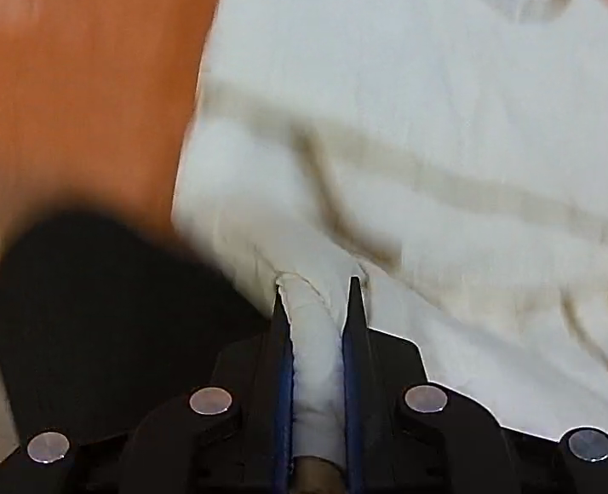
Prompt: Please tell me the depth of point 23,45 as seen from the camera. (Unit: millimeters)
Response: 282 millimeters.

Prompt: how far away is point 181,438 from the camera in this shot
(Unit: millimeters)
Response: 78 millimeters.

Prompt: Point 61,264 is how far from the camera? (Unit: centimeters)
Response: 25.2 centimeters.

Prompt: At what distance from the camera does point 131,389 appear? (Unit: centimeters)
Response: 23.3 centimeters.

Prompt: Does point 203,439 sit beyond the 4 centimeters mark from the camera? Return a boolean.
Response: True

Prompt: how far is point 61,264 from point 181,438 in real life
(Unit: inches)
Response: 8.1 inches.

